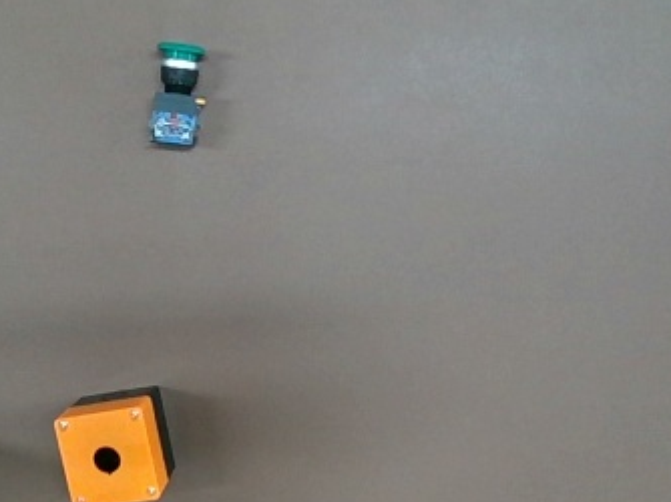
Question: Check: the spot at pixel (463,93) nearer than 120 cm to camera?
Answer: Yep.

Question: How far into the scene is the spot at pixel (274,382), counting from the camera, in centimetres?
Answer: About 65.9 cm.

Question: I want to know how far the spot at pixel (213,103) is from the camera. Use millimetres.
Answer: About 635 mm.

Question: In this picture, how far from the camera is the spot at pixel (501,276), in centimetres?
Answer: About 64.8 cm.

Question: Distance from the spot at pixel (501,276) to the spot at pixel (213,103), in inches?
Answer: About 10.8 in.

